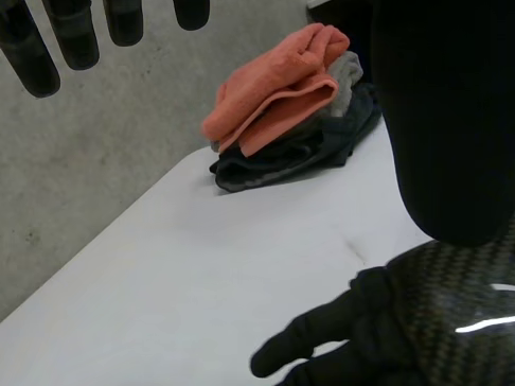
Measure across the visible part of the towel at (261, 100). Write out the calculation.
Physical size ≈ 25.2 cm
Edges: (207, 137), (348, 43)
Size in pixels = √((348 - 207)² + (137 - 43)²) = 169 px
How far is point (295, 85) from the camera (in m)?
0.562
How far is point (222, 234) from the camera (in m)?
0.534
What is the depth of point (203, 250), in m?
0.518
